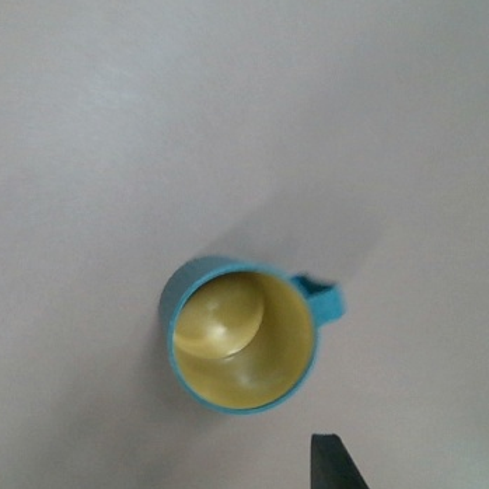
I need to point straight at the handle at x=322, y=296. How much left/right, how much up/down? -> 0.101 m to the right / 0.006 m up
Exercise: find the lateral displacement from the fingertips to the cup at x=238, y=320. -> 0.048 m to the right
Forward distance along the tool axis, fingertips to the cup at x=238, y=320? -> 0.215 m
